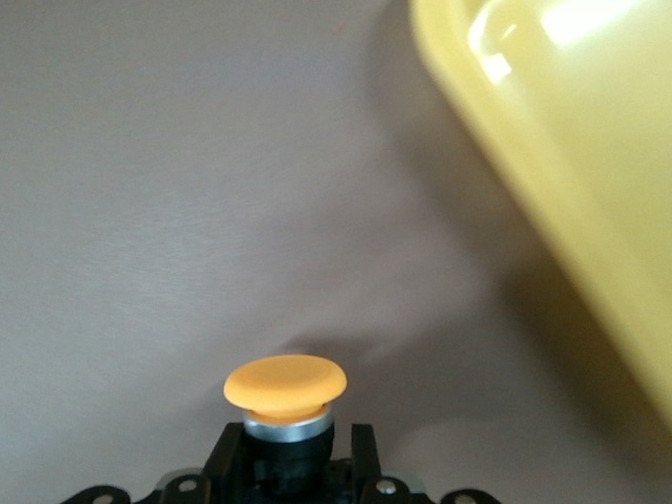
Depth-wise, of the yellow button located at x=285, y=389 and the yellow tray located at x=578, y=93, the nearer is the yellow button.
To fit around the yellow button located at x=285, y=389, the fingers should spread 3.7cm.
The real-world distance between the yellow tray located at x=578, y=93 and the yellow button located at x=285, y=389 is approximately 15.1cm.
